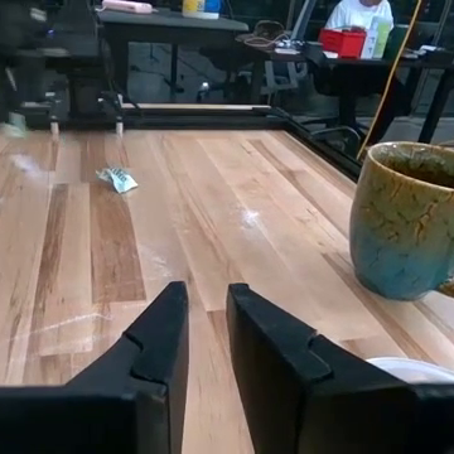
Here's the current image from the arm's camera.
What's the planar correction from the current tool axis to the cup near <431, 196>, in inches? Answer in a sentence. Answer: Shift 6.6 inches right and 0.8 inches down.
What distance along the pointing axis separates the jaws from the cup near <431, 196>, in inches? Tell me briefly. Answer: Roughly 6.9 inches ahead of the tips.
